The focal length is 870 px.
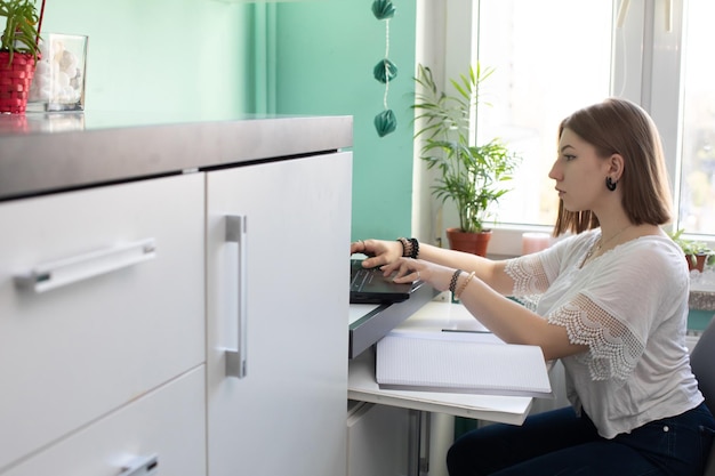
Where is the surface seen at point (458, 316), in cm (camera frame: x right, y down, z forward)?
(24, 19, 207)

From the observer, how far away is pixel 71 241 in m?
0.79

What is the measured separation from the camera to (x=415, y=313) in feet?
6.77

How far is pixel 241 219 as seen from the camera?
1.06 m

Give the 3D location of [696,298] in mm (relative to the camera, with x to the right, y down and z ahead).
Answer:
(878, 157, 2252)

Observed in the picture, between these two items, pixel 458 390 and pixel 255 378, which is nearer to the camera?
pixel 255 378

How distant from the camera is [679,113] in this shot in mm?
2293

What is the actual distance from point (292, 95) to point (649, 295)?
113 centimetres

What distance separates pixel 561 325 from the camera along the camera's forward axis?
1721mm

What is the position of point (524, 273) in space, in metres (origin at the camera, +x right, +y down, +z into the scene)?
(0.41, 0.09, 2.12)

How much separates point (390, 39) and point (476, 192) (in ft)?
1.56

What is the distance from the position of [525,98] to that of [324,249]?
4.12 ft

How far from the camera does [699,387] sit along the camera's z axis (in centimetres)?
189

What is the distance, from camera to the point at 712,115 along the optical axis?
230 cm

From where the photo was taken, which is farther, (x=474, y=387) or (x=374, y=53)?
(x=374, y=53)

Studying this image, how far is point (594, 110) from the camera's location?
1873 millimetres

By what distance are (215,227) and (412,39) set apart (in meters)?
1.36

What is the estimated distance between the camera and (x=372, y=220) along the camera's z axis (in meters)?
2.37

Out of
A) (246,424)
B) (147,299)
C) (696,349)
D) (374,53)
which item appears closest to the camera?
(147,299)

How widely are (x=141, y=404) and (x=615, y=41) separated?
5.90 feet

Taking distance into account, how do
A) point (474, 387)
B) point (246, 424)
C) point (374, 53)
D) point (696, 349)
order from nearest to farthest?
point (246, 424)
point (474, 387)
point (696, 349)
point (374, 53)

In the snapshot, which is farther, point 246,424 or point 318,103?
point 318,103

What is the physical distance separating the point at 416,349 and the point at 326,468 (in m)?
0.36
